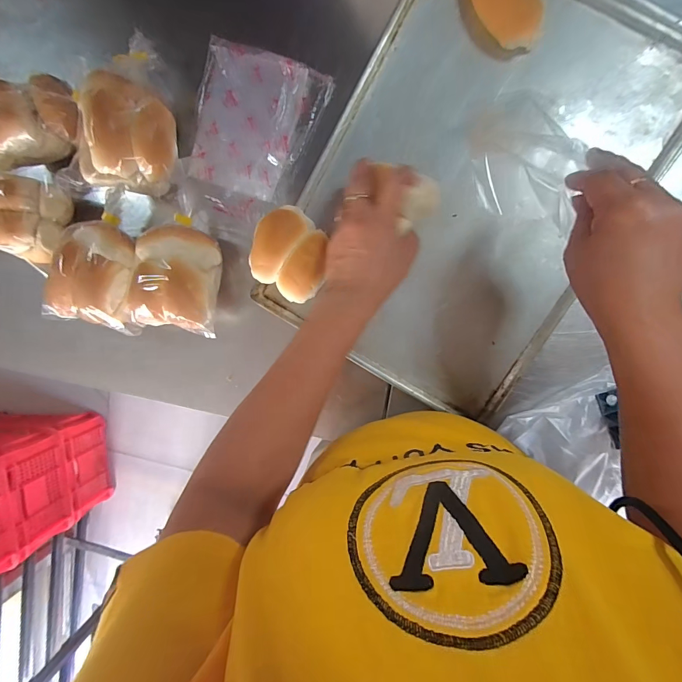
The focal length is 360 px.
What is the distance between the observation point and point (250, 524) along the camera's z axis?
0.281m

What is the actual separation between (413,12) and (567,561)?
0.514m

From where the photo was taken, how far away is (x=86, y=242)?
0.420 metres

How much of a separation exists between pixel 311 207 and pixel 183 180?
0.522 ft

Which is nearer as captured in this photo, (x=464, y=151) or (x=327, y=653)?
(x=327, y=653)

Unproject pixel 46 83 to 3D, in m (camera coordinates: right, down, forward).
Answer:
(-0.356, -0.312, 0.436)

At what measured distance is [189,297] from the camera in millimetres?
399

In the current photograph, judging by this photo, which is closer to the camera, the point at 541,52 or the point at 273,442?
the point at 273,442

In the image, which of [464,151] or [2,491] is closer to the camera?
[464,151]

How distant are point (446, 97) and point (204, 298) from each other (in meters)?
0.352

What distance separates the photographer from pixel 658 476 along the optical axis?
25.3 centimetres

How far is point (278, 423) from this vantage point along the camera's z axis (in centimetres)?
29.8

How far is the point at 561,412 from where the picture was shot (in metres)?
0.422

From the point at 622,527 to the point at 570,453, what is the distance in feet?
0.816

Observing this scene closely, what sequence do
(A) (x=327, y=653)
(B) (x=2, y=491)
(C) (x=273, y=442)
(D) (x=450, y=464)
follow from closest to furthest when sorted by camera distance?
(A) (x=327, y=653), (D) (x=450, y=464), (C) (x=273, y=442), (B) (x=2, y=491)

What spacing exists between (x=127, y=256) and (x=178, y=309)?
0.114m

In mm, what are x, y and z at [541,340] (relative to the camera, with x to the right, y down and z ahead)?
(233, -1, 418)

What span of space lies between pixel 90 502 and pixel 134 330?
1.208 meters

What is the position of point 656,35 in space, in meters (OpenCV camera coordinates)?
(0.321, -0.311, 0.367)

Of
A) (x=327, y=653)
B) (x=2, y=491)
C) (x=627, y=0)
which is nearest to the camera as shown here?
(x=327, y=653)

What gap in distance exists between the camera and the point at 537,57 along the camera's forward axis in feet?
1.262

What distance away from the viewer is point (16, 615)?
3.825 feet

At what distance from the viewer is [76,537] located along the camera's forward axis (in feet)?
4.305
